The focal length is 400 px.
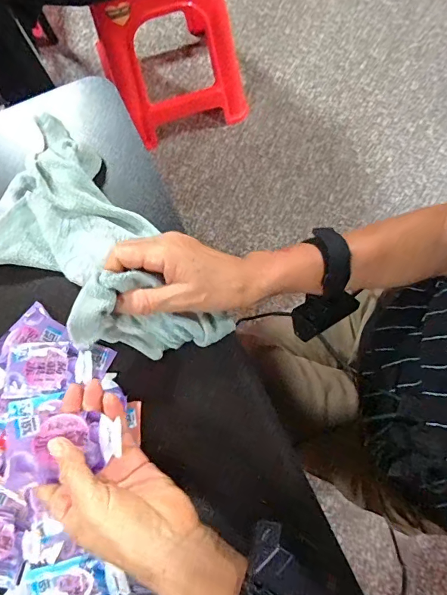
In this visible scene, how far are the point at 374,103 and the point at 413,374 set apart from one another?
1.145 metres

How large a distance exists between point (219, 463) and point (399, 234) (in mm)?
266

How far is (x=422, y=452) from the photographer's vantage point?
1.281 ft

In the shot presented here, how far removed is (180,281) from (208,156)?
1009 mm

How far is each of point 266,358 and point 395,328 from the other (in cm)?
16.1

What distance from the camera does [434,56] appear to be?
1.284m

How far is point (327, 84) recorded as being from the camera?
128.0 centimetres

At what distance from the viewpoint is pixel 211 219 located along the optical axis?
1.207 meters

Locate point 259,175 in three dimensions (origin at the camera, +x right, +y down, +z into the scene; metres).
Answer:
(0.111, -0.373, 1.218)

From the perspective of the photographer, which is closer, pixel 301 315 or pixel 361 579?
pixel 301 315

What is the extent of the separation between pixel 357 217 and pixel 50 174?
97.2 centimetres

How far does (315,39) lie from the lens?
134.3 cm

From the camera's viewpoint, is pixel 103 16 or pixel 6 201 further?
pixel 103 16

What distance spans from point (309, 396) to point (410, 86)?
1228 millimetres

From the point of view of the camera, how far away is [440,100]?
1.248m

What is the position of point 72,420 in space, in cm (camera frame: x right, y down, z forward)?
(-11.4, 9.3, 31.5)

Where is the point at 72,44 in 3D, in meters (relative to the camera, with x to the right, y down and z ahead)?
(-0.525, -0.880, 1.387)

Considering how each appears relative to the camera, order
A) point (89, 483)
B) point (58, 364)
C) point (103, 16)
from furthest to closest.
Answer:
point (103, 16) > point (58, 364) > point (89, 483)

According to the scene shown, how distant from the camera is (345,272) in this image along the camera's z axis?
37.2 centimetres

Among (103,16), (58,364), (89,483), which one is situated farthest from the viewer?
(103,16)

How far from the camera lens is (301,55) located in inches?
52.02

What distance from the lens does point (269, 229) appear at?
1184 mm

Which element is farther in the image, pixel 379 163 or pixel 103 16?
pixel 379 163
